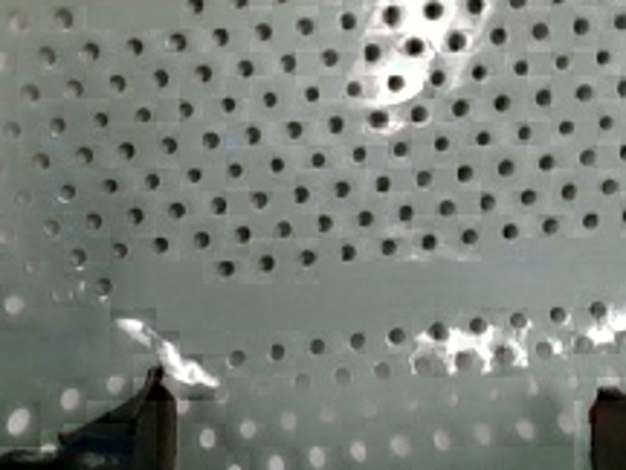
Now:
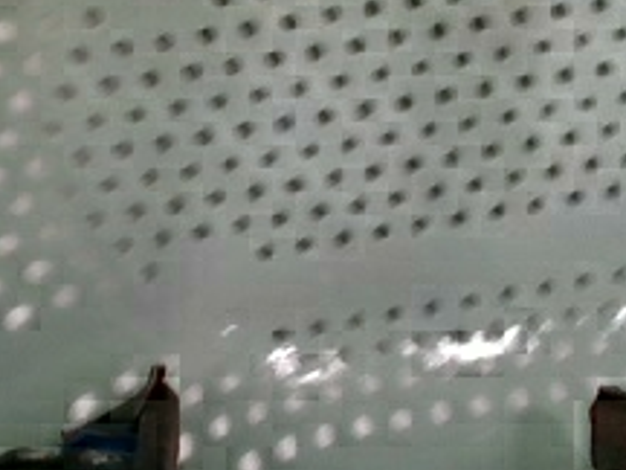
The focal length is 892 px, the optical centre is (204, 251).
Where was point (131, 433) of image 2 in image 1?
on the gripper
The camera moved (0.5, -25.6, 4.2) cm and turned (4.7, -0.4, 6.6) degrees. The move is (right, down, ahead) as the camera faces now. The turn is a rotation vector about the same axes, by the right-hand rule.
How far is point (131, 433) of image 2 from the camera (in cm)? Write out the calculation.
In image 1: it moves with the camera, so can't triangulate
Estimated depth ≈ 13.3 cm
